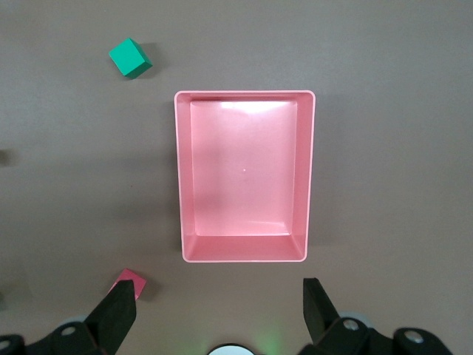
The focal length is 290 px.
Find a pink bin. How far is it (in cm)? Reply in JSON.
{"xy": [245, 142], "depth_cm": 60.1}
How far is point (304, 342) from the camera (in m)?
0.72
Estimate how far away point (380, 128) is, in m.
0.59
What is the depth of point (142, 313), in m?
0.70
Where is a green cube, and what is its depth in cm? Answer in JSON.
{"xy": [128, 55], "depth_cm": 51.8}
